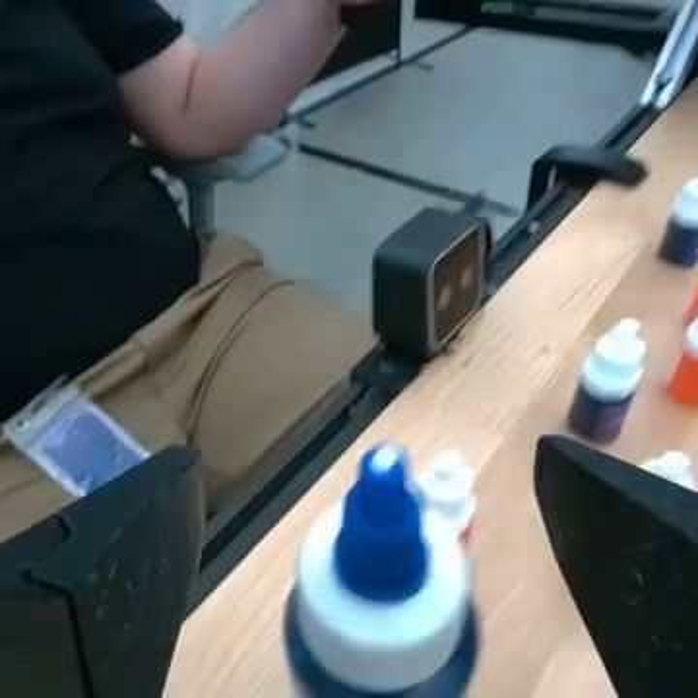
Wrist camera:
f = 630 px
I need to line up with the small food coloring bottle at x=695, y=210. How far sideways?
Something like 6.5 inches right.
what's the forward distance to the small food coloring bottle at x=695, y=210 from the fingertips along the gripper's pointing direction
7.8 inches along the approach axis.
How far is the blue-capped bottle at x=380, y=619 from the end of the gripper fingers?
Estimated at 1.0 inches.
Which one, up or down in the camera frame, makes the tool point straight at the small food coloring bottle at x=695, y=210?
Up, as the camera sees it.
